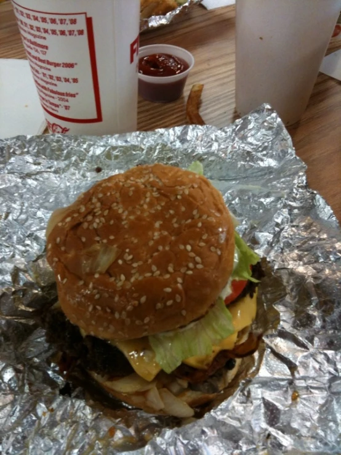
**Please estimate how far the shredded lettuce at 192,338 lies from the plastic portion cup at 164,82. [inches] Reply in plain English.**
Close to 9.9 in.

**How far away from the viewer does the melted yellow cheese slice at 200,362 sit in inches? Reply in plain English.**
14.0 in.

**Measure the hamburger at 153,287 to the melted yellow cheese slice at 200,362, straight line. [inches] Reply in plain English.**
About 2.3 in apart.

**is the hamburger nearer to camera compared to the plastic portion cup at 164,82
Yes or no?**
yes

